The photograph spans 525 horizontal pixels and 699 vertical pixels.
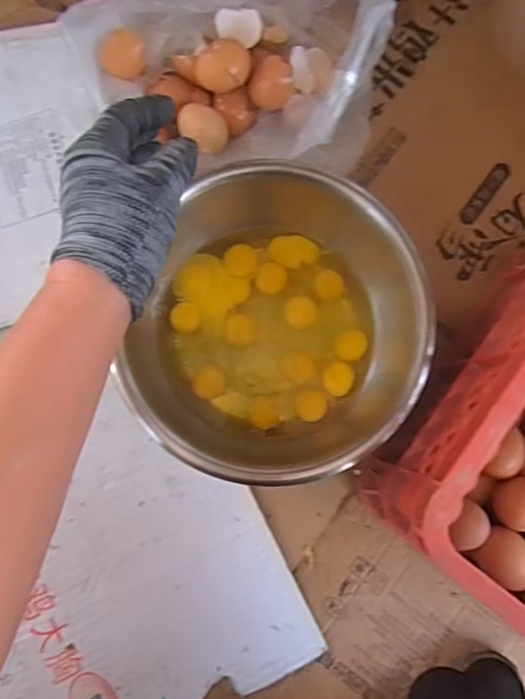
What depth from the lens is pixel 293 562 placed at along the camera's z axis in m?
0.50

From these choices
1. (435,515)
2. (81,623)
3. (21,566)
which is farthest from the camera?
(81,623)

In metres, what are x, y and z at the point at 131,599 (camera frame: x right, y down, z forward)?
(-0.120, 0.230, 0.492)

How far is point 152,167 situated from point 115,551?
14.17 inches

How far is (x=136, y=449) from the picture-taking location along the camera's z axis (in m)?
0.50

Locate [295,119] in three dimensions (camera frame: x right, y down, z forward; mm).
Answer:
(31, -217, 505)

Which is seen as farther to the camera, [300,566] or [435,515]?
[300,566]

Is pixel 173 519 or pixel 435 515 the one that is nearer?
pixel 435 515

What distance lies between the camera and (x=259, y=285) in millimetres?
503

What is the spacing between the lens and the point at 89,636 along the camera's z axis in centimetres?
48.6

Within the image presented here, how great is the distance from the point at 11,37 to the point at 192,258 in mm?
293

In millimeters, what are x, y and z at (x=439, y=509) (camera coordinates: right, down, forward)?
(106, 96, 320)

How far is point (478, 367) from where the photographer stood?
1.408ft

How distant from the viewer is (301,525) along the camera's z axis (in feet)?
1.66

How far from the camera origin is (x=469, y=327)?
517 millimetres

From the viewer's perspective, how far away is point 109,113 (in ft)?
1.02

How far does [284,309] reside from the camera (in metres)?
0.50

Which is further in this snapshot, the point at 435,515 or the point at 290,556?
the point at 290,556

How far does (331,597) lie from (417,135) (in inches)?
18.15

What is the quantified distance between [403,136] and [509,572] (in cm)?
41.6

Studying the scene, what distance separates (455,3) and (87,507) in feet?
2.07

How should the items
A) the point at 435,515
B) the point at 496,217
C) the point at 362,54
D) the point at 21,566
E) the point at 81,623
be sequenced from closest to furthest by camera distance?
the point at 21,566
the point at 435,515
the point at 362,54
the point at 81,623
the point at 496,217

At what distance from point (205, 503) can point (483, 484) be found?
244 mm
